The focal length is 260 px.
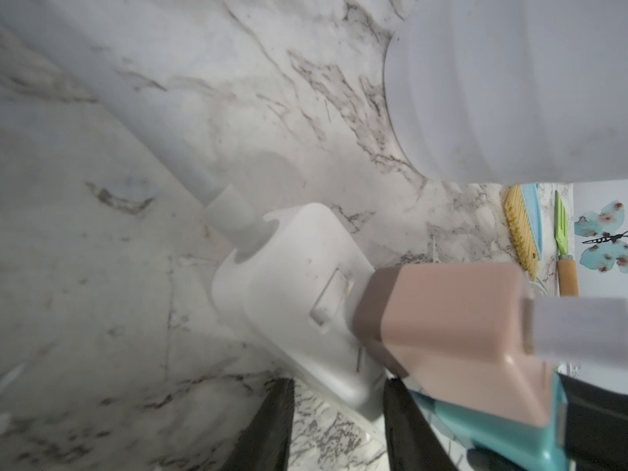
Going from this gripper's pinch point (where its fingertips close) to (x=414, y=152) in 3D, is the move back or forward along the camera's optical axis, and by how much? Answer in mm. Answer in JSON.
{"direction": "forward", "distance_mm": 51}

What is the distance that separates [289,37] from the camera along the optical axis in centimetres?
11.2

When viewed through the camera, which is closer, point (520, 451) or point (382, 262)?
point (520, 451)

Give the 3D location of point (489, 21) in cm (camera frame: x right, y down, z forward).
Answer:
(6.3, -7.1, 9.1)

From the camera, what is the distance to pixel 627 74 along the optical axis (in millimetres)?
68

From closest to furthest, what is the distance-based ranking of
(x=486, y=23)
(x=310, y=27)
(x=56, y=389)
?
(x=56, y=389), (x=486, y=23), (x=310, y=27)

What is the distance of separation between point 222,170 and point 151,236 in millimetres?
29

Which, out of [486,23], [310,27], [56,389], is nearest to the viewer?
[56,389]

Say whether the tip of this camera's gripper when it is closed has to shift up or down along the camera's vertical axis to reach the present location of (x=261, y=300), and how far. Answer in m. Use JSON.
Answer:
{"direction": "up", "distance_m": 0.036}

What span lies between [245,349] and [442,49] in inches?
5.40

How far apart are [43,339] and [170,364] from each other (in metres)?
0.029

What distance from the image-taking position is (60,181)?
7.0cm

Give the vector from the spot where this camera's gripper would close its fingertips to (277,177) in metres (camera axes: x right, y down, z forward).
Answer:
(-0.021, -0.073, 0.011)

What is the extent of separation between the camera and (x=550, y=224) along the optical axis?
15.59 inches

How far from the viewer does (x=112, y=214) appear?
0.075 meters

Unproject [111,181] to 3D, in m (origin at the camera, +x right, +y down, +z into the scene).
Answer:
(-0.054, -0.013, 0.075)

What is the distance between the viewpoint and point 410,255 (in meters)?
0.157

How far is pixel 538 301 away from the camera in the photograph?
0.214 feet

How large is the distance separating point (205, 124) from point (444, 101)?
0.321 feet

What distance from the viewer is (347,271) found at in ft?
0.283

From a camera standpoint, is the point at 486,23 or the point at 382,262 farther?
the point at 382,262

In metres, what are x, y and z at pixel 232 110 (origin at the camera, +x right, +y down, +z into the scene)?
(-0.028, -0.041, 0.096)

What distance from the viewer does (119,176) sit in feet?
0.251

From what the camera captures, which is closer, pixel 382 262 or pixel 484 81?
pixel 484 81

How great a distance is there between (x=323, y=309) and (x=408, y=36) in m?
0.132

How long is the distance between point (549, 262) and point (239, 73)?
0.483 metres

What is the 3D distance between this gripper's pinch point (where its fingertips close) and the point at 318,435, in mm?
32
